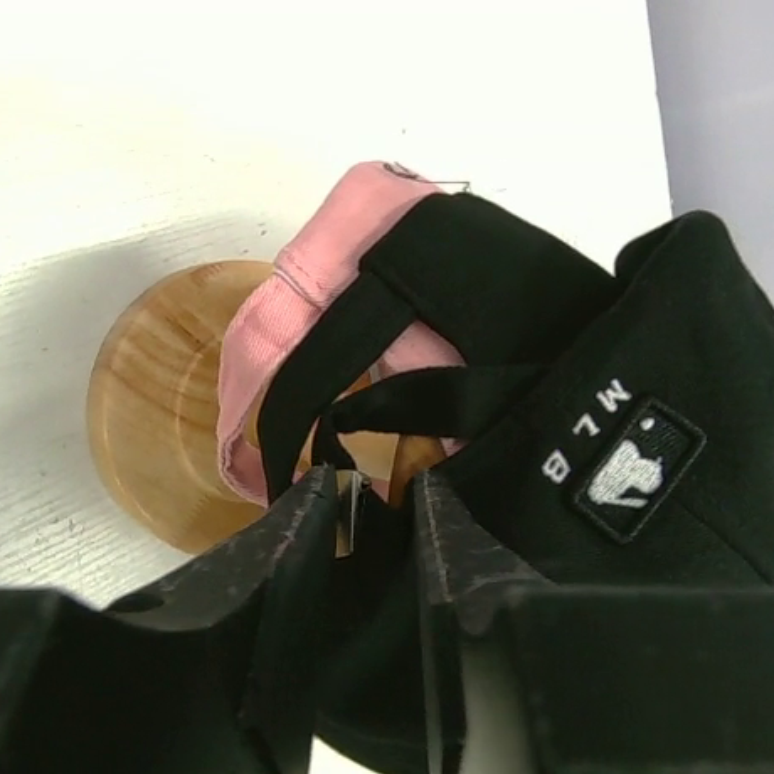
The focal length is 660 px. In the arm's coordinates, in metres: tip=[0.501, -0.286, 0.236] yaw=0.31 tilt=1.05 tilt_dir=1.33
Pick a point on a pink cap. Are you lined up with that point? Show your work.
Pink cap: at (372, 194)
Where the gripper would land, going straight down: (354, 480)
Error right in the image ~ 0.015 m
Error up in the image ~ 0.072 m
Image right, in the arm's axes = (cos(yaw), sin(yaw)) = (cos(0.31), sin(0.31)) = (0.952, 0.305)
Image up, in the arm's axes = (-sin(yaw), cos(yaw)) = (-0.305, 0.952)
Move = error right * image right + error up * image up = 0.015 * (0.952, 0.305) + 0.072 * (-0.305, 0.952) = (-0.008, 0.073) m
Target = tip + move = (0.501, -0.286) + (-0.008, 0.073) = (0.493, -0.213) m
Distance to move = sqrt((-0.008)**2 + 0.073**2) = 0.073 m
Lined up (within 0.02 m)? 0.073 >= 0.02, so no
